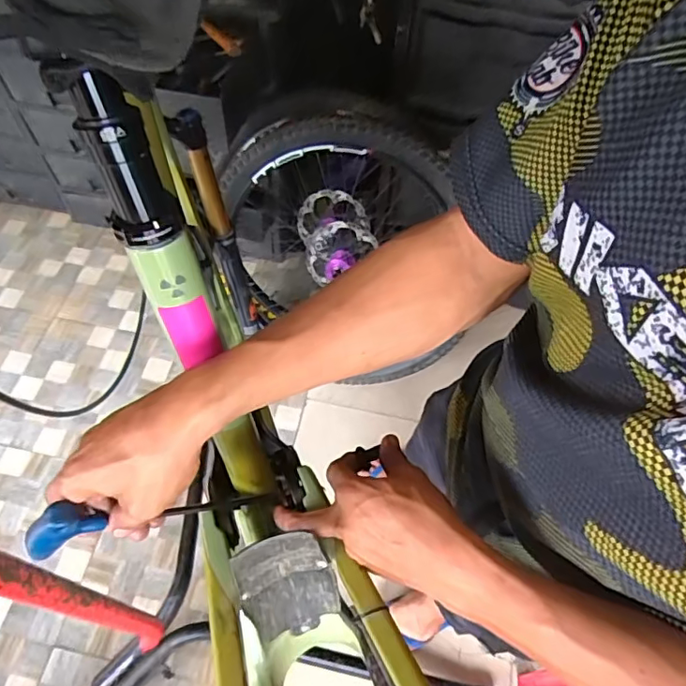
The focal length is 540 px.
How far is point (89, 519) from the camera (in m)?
0.429
